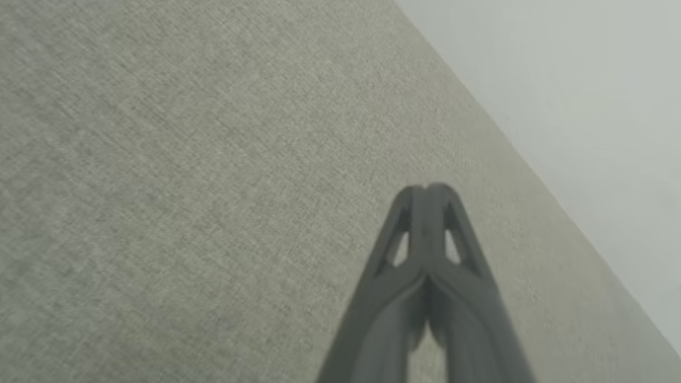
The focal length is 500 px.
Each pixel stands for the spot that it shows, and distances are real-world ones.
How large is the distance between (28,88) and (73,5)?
40mm

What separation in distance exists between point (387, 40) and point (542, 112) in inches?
15.44

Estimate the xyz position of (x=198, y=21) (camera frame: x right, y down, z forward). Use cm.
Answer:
(-6.2, -7.6, 23.3)

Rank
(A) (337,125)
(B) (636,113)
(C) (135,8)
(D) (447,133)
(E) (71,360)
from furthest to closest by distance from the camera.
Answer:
(B) (636,113) → (D) (447,133) → (A) (337,125) → (C) (135,8) → (E) (71,360)

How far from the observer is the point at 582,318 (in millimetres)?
378

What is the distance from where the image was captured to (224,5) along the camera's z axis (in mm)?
249

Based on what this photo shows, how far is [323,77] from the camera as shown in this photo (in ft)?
0.913

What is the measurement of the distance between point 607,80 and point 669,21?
10.3 centimetres

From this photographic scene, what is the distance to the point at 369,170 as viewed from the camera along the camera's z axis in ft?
0.885

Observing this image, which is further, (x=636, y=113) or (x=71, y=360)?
(x=636, y=113)

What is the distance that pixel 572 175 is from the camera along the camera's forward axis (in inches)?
27.77

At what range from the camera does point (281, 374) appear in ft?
0.638

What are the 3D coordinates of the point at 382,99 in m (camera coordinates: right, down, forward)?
(0.027, -0.058, 0.311)

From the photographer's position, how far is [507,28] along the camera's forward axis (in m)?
0.595

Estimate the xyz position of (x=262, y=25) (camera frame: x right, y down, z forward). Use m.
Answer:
(-0.039, -0.085, 0.262)

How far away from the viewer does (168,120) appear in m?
0.203

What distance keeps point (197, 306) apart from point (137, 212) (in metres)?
0.038

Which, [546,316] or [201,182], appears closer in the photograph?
[201,182]

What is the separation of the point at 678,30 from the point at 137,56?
1.973 ft

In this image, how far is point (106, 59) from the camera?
19.7 centimetres

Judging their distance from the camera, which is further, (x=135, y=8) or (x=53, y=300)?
(x=135, y=8)

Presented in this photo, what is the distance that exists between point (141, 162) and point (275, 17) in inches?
4.74

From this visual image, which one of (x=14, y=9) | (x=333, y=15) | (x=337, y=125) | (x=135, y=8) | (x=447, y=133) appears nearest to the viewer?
(x=14, y=9)
